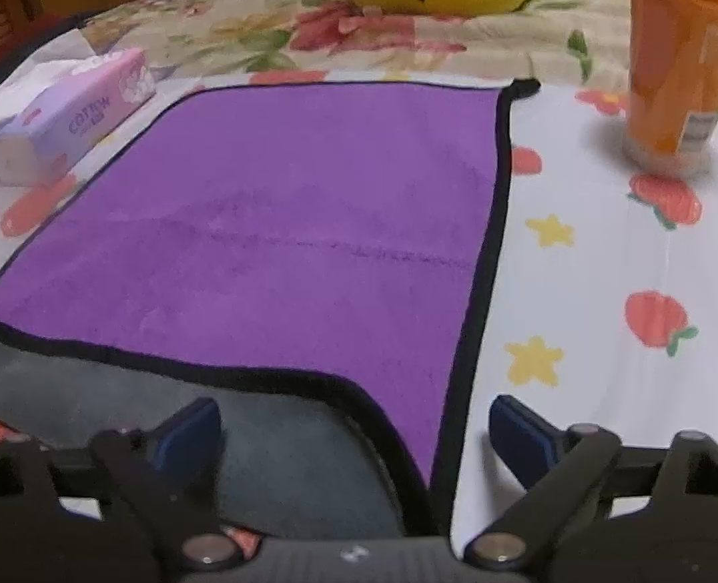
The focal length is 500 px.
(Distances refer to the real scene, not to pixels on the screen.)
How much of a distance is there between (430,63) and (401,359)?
360 millimetres

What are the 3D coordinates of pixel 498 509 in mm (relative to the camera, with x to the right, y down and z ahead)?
(47, 73, 150)

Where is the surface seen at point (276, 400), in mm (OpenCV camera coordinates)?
(-29, 38, 169)

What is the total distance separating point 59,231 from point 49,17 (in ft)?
2.652

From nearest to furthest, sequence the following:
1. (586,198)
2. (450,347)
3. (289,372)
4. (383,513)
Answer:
1. (383,513)
2. (289,372)
3. (450,347)
4. (586,198)

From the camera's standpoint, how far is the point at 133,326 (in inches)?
8.78

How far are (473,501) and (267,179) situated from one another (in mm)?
217

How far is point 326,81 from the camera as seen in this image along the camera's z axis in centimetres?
38.3

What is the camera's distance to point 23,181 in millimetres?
357

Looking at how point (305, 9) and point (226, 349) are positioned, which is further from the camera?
point (305, 9)

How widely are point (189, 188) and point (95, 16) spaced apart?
0.845 meters

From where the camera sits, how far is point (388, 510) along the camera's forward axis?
135 millimetres

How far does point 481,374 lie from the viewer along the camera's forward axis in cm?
18.7

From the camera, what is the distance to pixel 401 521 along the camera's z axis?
13.2 cm

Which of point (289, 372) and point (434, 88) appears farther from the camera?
point (434, 88)

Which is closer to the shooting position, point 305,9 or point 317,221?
point 317,221

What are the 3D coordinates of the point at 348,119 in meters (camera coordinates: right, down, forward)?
(-0.007, -0.120, 0.330)

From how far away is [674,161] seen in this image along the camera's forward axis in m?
0.248

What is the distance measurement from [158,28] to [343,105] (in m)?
0.566

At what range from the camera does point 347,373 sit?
19.3 cm

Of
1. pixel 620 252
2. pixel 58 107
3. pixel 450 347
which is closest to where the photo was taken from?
pixel 450 347

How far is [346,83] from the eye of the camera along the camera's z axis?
0.375m

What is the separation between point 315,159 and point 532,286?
0.517 feet
